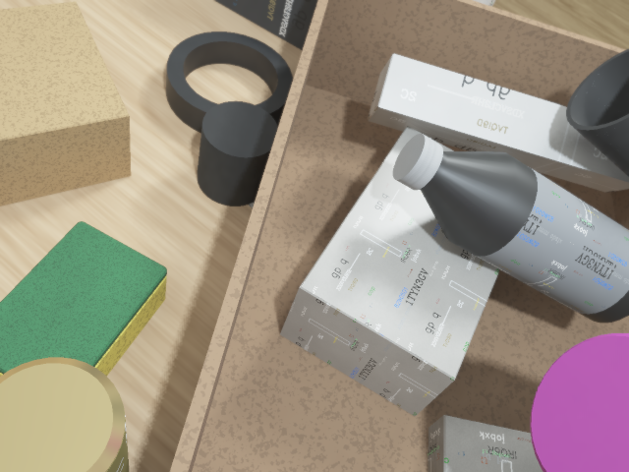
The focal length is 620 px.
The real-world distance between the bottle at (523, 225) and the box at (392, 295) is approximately 83 millimetres.
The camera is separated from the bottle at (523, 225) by 346 millimetres.
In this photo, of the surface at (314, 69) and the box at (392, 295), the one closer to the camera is the box at (392, 295).
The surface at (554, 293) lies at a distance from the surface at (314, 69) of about 272 millimetres.
